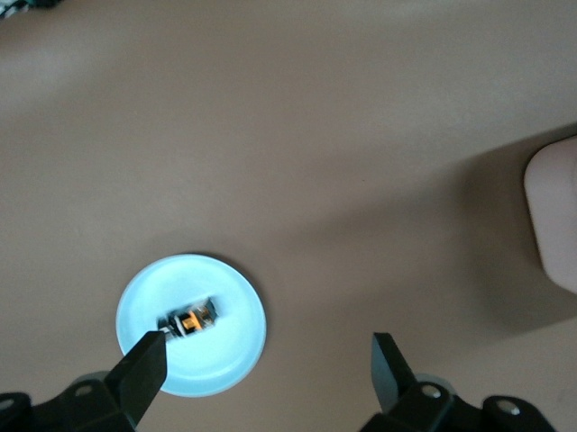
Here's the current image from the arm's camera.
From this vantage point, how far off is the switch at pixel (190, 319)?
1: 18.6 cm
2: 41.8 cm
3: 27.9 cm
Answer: 2
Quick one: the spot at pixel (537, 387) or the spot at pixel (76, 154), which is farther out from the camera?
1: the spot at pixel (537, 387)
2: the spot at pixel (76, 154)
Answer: 1
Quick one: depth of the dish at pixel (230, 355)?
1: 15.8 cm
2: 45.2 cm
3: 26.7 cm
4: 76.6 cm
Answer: 2
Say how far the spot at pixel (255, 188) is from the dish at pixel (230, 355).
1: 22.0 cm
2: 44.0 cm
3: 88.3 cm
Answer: 1
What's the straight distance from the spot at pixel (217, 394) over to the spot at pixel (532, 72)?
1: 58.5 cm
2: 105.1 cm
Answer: 1
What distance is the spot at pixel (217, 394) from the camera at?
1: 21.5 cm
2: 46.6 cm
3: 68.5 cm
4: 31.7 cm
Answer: 2
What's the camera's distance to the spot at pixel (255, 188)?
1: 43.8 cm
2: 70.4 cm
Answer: 1
